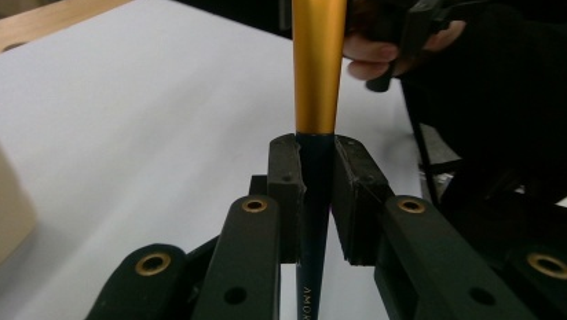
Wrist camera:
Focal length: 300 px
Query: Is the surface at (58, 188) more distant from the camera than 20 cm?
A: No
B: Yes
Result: B
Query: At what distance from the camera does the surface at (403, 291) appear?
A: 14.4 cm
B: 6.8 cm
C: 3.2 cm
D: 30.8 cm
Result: B
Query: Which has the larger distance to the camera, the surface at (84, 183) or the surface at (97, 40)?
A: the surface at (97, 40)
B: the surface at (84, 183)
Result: A
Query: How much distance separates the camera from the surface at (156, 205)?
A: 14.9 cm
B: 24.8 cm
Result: B
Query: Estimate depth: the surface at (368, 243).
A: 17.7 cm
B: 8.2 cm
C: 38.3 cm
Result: B
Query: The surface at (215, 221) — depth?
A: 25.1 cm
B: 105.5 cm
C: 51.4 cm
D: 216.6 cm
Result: A
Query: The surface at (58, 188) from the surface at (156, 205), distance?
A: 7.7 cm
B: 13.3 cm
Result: A
